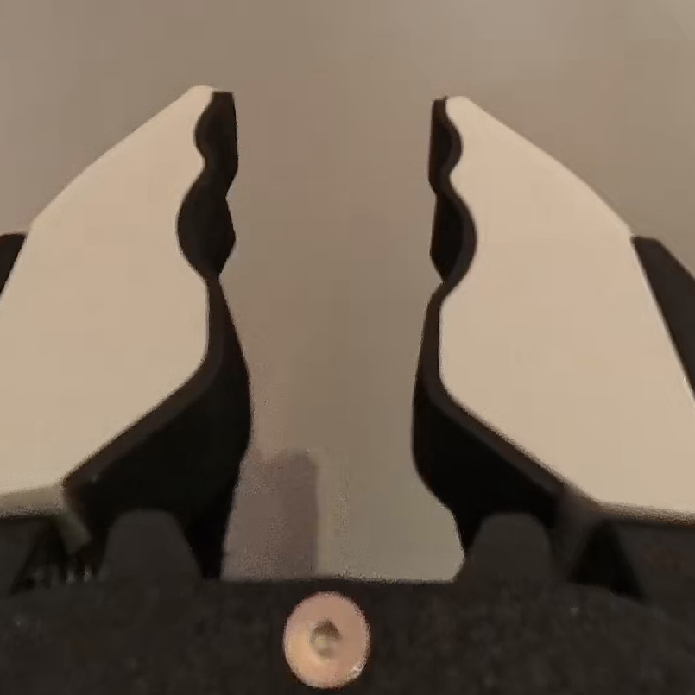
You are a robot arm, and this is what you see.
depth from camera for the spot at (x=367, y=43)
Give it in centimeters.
28.5

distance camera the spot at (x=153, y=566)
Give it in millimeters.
63

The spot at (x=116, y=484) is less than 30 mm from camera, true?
No

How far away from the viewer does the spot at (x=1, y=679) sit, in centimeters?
5.4

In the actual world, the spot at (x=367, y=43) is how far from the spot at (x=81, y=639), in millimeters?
278

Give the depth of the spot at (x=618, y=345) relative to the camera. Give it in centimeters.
8.0

